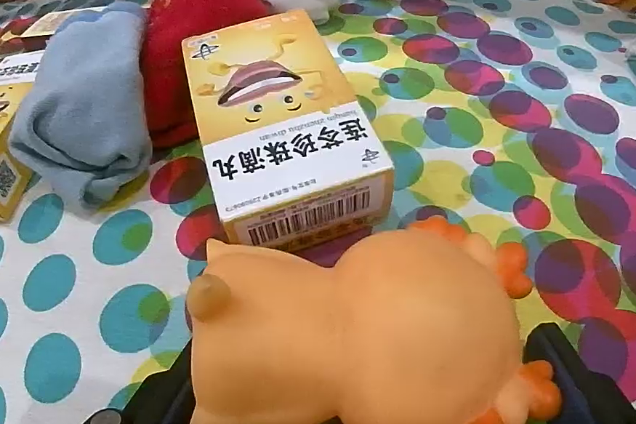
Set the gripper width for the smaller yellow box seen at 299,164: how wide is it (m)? About 0.048m, judging by the image.
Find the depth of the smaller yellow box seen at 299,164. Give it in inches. 4.7in or so.
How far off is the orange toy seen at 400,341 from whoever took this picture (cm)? Around 8.2cm.
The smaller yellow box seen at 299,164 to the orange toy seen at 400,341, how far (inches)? Somewhere around 2.3in.
